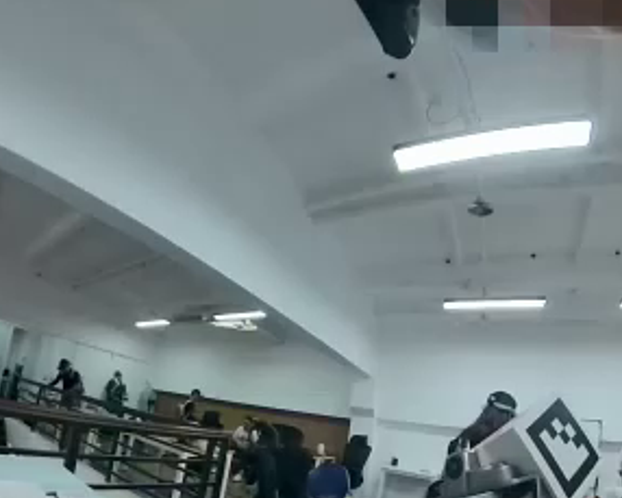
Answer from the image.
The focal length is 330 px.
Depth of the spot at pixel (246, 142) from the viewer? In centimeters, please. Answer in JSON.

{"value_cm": 315.3}

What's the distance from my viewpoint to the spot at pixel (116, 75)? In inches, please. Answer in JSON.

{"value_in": 77.8}

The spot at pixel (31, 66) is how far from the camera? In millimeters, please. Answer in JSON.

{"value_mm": 1426}

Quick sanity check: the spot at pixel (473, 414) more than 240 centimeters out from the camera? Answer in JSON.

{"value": true}

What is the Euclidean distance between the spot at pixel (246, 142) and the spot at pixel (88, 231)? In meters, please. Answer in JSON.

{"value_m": 3.385}

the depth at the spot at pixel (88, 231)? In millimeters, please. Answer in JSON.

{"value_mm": 4668}

